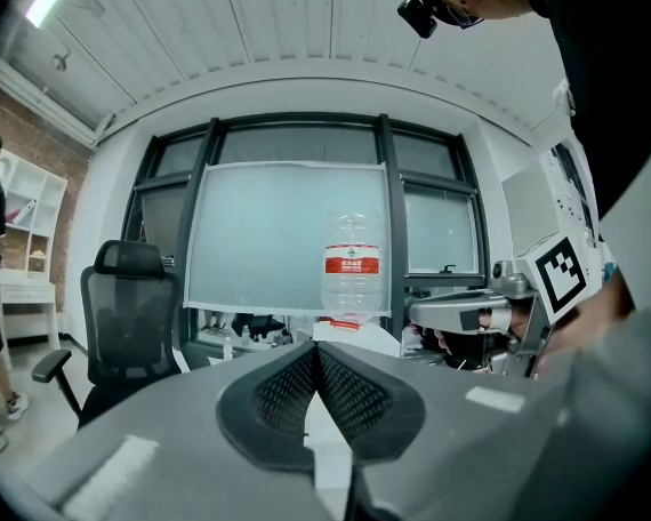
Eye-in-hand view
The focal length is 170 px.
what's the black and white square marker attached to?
It's on a white piece of equipment at the right side.
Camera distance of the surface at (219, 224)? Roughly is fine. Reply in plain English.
The depth is 120 centimetres.
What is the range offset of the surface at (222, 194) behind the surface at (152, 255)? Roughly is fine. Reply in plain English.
62 centimetres.
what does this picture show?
A fisheye gripper view of an office-like room, with black gripper fingers over a grey surface, a clear plastic bottle, an office chair, windows and a person at the right edge.
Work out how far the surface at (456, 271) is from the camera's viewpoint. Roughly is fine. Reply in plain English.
127 centimetres.
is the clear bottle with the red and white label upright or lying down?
upright
